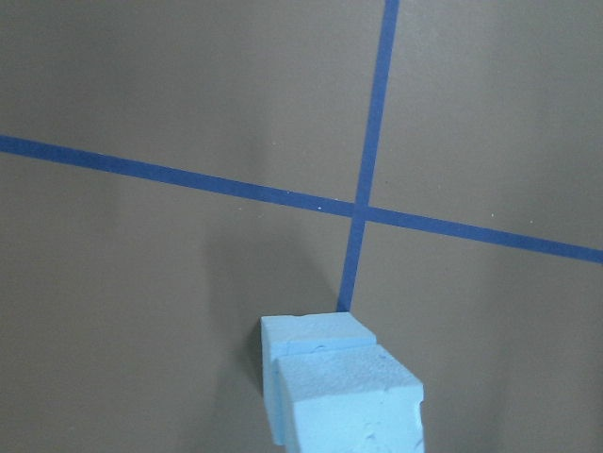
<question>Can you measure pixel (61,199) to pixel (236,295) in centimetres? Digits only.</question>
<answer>12.4</answer>
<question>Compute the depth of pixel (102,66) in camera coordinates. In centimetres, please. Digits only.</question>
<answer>27.1</answer>
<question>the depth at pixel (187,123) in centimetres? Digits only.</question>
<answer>28.1</answer>
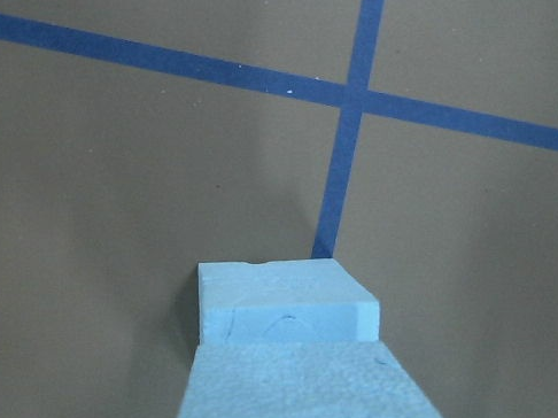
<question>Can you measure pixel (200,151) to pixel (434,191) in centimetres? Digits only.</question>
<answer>10.8</answer>
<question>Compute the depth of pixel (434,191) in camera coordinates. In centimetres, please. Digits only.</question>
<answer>24.7</answer>
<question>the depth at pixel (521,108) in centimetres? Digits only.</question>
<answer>24.8</answer>
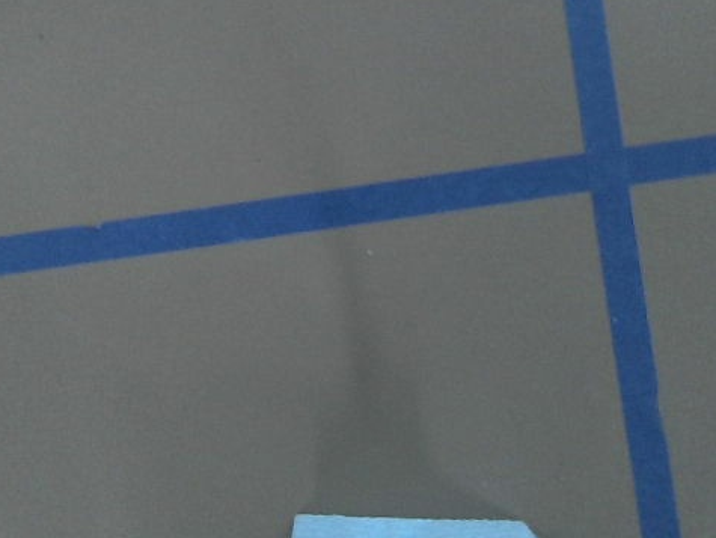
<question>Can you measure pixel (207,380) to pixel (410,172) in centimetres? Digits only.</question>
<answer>7.6</answer>
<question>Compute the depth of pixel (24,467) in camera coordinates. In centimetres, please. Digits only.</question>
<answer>18.1</answer>
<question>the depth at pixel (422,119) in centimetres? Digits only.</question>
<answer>18.4</answer>
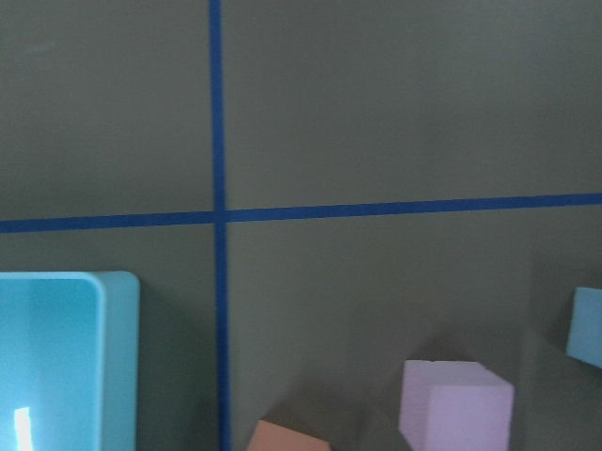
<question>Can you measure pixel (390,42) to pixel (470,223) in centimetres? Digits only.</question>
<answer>17.0</answer>
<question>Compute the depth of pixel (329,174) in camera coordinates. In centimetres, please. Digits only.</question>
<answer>37.0</answer>
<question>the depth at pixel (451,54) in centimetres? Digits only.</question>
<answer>37.9</answer>
